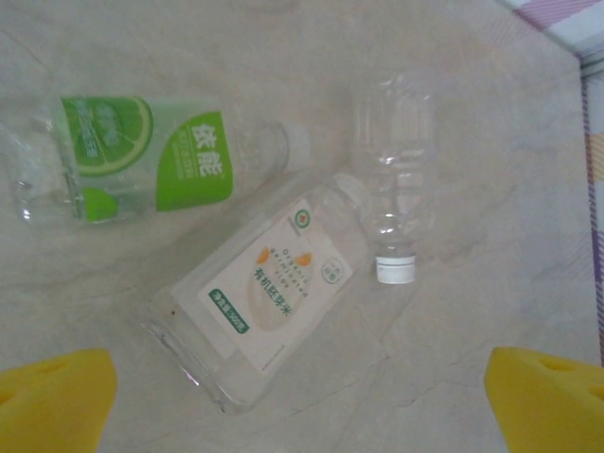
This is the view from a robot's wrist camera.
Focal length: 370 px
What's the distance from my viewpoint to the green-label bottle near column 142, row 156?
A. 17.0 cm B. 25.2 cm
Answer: A
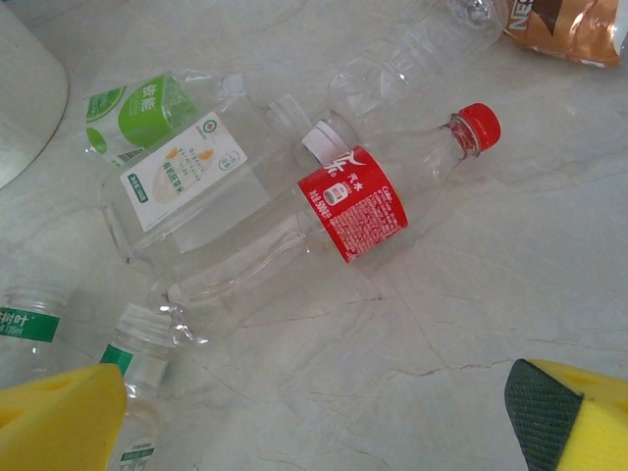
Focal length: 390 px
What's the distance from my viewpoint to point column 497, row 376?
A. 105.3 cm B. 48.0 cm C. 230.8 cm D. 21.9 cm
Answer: D
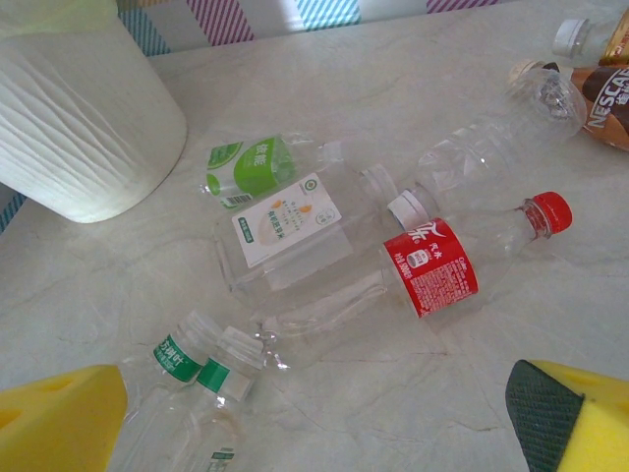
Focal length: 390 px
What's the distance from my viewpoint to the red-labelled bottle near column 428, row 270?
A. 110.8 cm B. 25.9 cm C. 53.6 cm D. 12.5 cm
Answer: B
